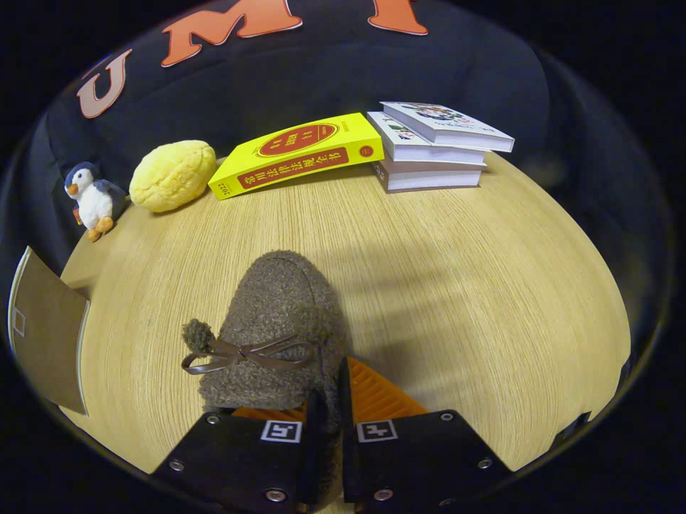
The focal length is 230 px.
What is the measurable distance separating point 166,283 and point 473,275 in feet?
1.143

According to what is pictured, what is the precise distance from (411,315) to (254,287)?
128 millimetres

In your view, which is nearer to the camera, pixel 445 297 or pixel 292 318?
pixel 292 318

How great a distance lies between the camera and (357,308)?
0.645 ft

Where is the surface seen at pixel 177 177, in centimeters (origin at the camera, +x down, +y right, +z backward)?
(-15.0, -26.0, -28.5)

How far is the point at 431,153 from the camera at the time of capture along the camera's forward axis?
27.2 cm

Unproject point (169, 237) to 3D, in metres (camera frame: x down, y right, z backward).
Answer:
(-0.038, -0.263, -0.287)

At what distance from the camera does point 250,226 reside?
0.910ft

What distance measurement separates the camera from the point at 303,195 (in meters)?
0.309

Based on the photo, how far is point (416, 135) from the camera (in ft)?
0.935

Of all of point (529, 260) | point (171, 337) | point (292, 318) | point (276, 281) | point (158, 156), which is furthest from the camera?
point (158, 156)

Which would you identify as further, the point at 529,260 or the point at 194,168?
the point at 194,168

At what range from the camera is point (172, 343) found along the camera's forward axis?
17.8 centimetres

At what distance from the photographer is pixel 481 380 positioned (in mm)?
142

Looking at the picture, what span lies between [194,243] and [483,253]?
35.5 centimetres

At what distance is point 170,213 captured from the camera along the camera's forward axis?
1.087 feet

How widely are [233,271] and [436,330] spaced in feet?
0.693

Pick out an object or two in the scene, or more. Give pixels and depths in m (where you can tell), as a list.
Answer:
- fuzzy brown-grey shoe (274, 328): 0.123 m
- yellow book (296, 153): 0.288 m
- light wooden table (475, 285): 0.199 m
- toy penguin (92, 200)
- rounded yellow plush (173, 175): 0.278 m
